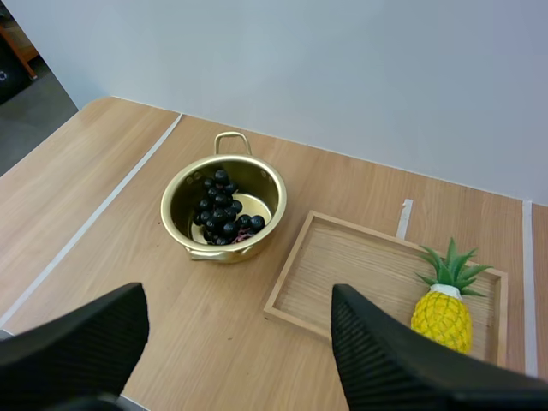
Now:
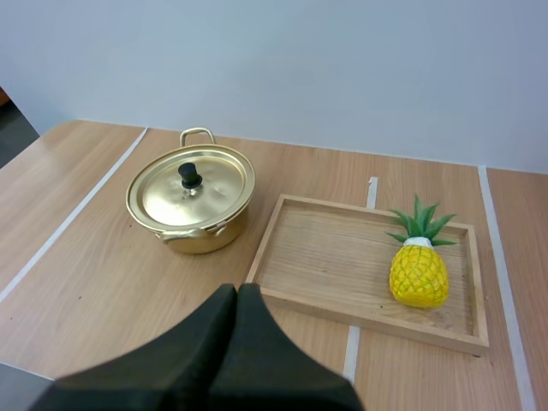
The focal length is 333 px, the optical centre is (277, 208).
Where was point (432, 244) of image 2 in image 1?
[461, 293]
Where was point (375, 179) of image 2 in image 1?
[410, 202]
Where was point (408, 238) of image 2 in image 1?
[436, 283]
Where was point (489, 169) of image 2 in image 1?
[535, 206]
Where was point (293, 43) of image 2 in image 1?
[343, 53]
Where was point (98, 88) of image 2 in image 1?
[136, 70]
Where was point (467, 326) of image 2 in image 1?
hidden
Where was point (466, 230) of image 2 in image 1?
[499, 277]
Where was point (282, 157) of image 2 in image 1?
[315, 164]
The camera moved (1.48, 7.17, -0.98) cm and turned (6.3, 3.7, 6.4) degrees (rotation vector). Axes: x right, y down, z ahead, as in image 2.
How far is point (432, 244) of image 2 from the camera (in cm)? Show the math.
Same point in image 1: (461, 293)
Lens distortion: small
Without the rotation = (461, 293) rotated by (-6.3, -3.7, -6.4) degrees = (449, 309)
Disparity in y = 309 - 244 = 65 px
Pixels from centre = 309 - 208 = 101 px
Depth = (focal length × move down - pixels from centre × move ahead) / disparity = (333 × 7.17 - 101 × (-0.98)) / 65 = (2387.61 - (-98.98)) / 65 = 2486.59 / 65 = 38.3 cm
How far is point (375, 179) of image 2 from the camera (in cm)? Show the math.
Same point in image 1: (410, 202)
Lens distortion: small
Without the rotation = (410, 202) rotated by (-6.3, -3.7, -6.4) degrees = (386, 225)
Disparity in y = 225 - 179 = 46 px
Pixels from centre = 225 - 208 = 17 px
Depth = (focal length × move down - pixels from centre × move ahead) / disparity = (333 × 7.17 - 17 × (-0.98)) / 46 = (2387.61 - (-16.66)) / 46 = 2404.27 / 46 = 52.3 cm
